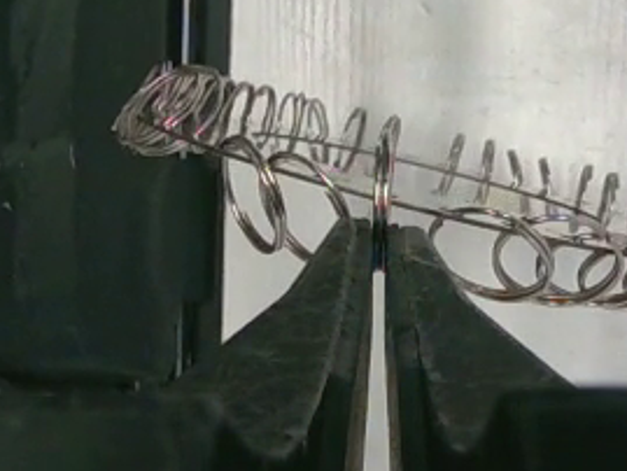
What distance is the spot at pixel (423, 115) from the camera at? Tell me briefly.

Approximately 13 in.

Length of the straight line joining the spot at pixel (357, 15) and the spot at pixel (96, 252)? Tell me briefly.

Somewhere around 5 in.

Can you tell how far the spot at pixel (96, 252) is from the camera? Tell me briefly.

Around 15 in.

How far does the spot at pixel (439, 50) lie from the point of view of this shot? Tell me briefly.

Approximately 13 in.

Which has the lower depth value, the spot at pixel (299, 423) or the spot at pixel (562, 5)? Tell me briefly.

The spot at pixel (299, 423), by the look of it.

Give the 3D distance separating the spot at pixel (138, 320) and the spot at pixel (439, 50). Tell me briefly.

Approximately 6 in.

